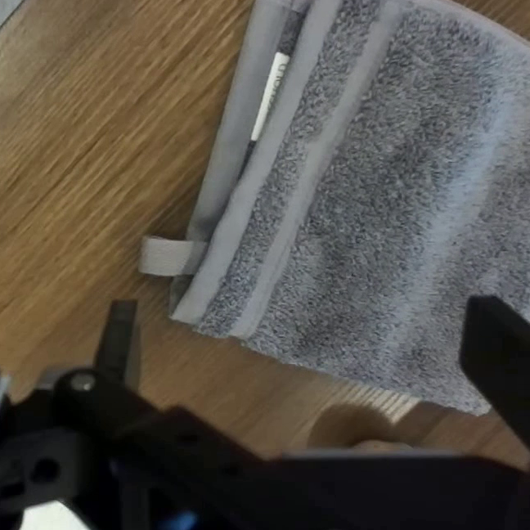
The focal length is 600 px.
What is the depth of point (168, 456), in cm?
8.6
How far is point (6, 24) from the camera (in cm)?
25.4
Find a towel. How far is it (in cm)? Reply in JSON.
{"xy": [408, 187], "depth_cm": 29.3}
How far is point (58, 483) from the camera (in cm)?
11.4
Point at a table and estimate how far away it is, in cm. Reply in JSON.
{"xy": [6, 171], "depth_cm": 27.3}
